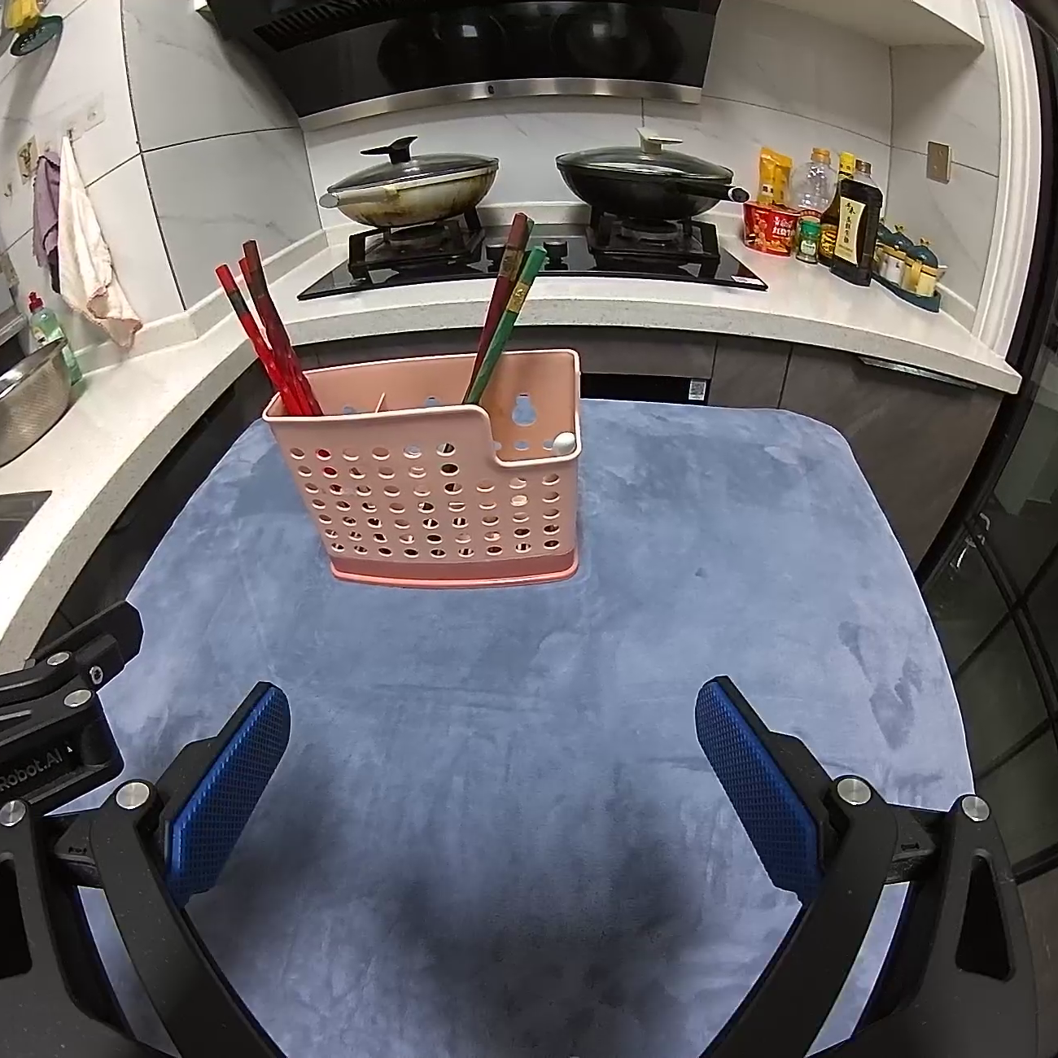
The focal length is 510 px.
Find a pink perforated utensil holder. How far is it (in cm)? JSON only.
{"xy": [441, 497], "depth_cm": 29.7}
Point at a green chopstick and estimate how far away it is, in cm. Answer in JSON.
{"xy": [511, 309], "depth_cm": 24.5}
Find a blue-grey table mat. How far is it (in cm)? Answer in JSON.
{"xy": [654, 609], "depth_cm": 32.6}
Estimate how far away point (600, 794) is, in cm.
24.8
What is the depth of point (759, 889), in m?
0.195
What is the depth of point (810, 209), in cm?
76.3
